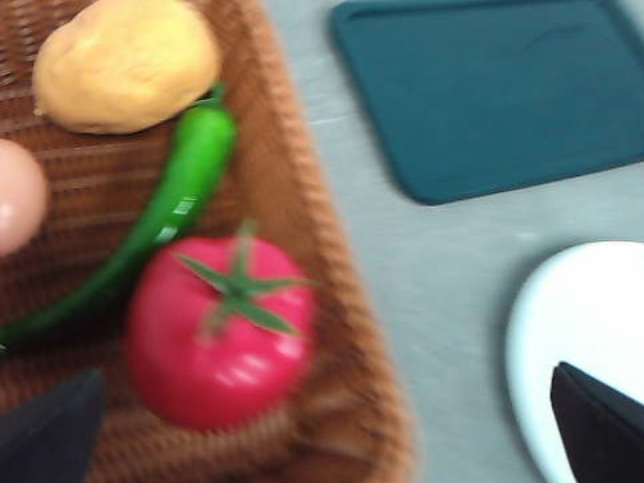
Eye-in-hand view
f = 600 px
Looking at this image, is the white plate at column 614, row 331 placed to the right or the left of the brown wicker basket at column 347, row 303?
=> right
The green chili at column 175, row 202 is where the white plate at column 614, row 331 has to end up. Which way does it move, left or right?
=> left
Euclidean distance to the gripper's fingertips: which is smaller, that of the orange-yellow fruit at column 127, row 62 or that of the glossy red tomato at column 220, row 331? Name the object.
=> the glossy red tomato
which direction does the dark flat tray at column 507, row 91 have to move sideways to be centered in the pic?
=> left
